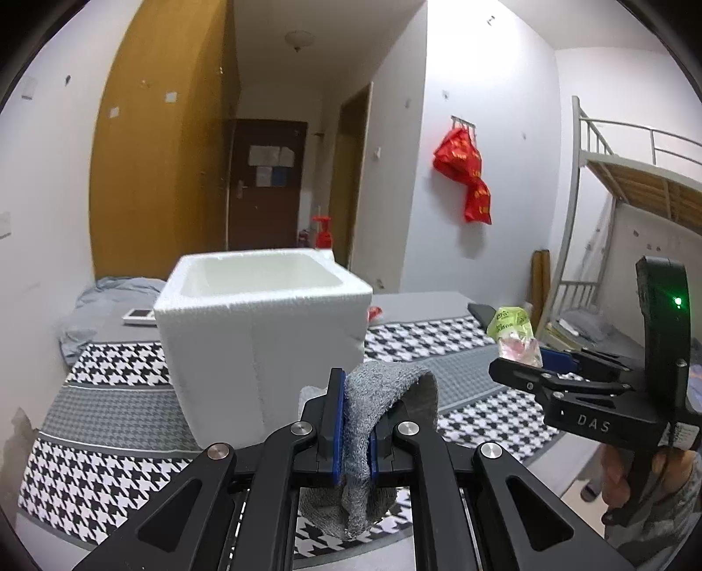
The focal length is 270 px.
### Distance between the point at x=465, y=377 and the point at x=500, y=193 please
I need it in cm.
~174.4 centimeters

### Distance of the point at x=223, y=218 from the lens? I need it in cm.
~314.1 centimeters

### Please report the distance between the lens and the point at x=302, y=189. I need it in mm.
~3619 millimeters

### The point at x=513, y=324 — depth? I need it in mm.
~200 millimeters

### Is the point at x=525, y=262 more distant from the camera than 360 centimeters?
no

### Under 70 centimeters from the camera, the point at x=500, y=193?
no

